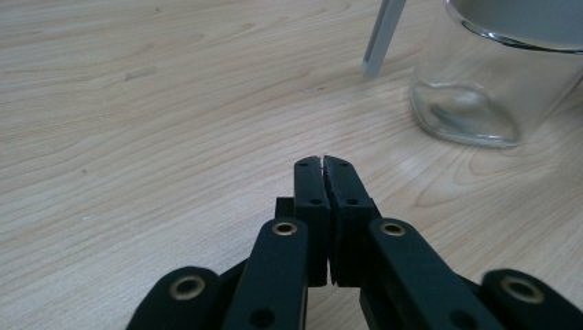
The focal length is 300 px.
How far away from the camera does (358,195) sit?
0.085m

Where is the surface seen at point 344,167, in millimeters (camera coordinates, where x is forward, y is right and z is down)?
(109, 19, 1)

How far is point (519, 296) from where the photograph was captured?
53mm

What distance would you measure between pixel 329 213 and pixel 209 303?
0.130 feet

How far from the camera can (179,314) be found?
0.165 feet

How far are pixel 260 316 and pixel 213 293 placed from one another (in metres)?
0.011

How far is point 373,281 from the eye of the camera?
72 millimetres

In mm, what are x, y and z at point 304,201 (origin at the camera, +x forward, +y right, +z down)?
(84, 4, 10)

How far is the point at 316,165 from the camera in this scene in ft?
0.374

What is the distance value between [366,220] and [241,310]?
43 millimetres

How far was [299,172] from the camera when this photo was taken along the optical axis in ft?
0.345

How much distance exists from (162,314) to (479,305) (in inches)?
2.09

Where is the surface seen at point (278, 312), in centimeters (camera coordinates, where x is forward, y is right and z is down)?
(4.9, -0.2, 2.4)

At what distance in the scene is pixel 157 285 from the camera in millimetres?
57

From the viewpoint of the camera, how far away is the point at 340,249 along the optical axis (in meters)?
0.081

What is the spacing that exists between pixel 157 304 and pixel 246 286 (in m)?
0.016

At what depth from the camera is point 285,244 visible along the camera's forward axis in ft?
0.221

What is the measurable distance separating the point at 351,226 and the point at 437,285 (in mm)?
28
